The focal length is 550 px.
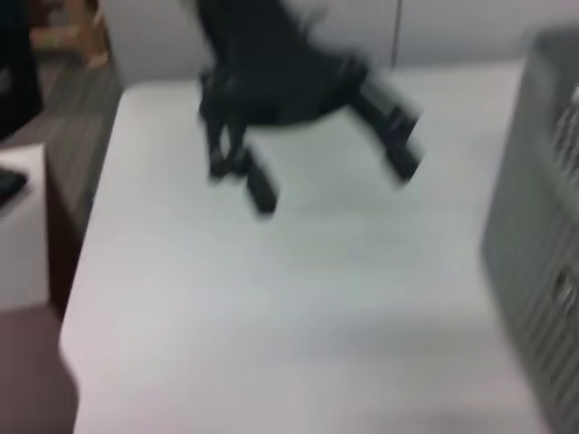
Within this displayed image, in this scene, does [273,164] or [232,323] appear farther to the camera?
[273,164]

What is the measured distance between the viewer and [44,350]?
2.527 feet

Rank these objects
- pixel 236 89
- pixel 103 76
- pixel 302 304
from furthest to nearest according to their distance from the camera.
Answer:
pixel 103 76 → pixel 302 304 → pixel 236 89

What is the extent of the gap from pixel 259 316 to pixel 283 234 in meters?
0.093

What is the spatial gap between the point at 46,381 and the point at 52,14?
2.133m

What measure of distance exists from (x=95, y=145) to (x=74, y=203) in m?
0.304

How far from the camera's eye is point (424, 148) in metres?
0.581

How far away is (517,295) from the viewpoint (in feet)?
1.228

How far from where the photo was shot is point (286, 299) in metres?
0.434

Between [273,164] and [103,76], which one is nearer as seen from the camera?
[273,164]

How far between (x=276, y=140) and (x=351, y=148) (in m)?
0.083

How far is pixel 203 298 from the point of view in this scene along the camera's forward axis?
438 millimetres

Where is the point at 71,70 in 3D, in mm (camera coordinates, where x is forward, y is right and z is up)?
(2254, -913, 608)

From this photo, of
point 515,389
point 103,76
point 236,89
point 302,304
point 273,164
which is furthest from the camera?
point 103,76

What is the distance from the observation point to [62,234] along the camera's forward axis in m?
0.908

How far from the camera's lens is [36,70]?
2.700ft

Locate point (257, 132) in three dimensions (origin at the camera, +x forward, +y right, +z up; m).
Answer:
(0.613, -0.042, 0.098)

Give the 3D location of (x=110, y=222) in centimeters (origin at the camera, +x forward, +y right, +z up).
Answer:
(50.8, -17.0, -0.3)

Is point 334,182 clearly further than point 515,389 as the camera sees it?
Yes

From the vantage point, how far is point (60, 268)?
81.8 cm

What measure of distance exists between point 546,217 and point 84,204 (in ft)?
5.008

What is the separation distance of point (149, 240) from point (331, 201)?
0.171 metres

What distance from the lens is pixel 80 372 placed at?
39.1 centimetres
